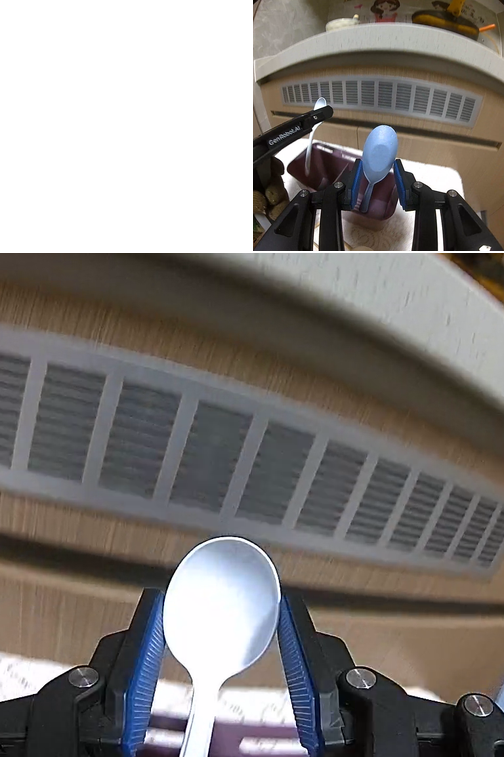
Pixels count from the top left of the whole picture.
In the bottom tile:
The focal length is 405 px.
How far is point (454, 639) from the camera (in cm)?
32.6
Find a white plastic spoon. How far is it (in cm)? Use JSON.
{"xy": [219, 608], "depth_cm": 12.8}
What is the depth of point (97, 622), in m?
0.230
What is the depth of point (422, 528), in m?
0.256
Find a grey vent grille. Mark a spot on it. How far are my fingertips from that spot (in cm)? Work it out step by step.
Where the fingertips would meet: pixel (219, 598), depth ≈ 13.1 cm
Grey vent grille: pixel (121, 437), depth ≈ 18.7 cm
Ahead = object depth - fingertip depth = 18.7 - 13.1 = 5.6 cm
Right of the fingertips ≈ -4.7 cm
Down from the fingertips ≈ -6.1 cm
Distance = √(ahead² + right² + down²) = √(5.6² + (-4.7)² + (-6.1)²) = 9.5 cm
